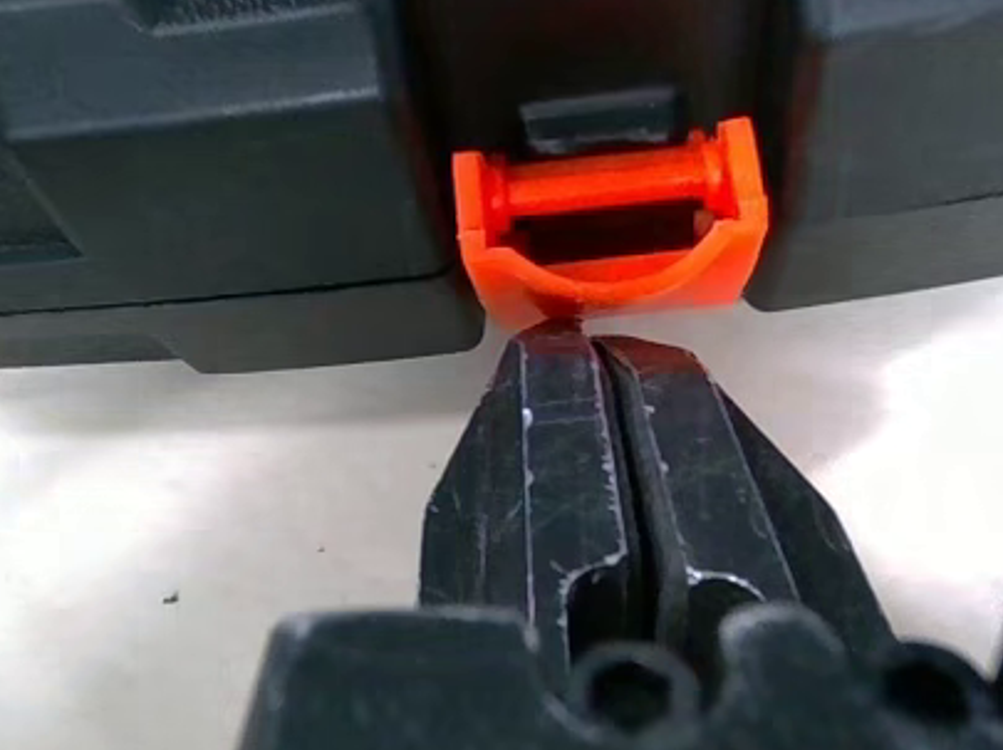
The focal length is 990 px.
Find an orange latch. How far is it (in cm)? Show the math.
Location: (709, 174)
Edge pixels: (459, 243), (766, 206)
Size in pixels = sqrt((766 - 459)^2 + (243 - 206)^2) = 309 px
Actual size ≈ 2.8 cm
Depth = focal length * actual size / size in pixels = 990 * 2.8 / 309 = 9.0 cm
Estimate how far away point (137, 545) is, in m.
0.123
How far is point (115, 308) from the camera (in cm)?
10.6
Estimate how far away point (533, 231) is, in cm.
9.4
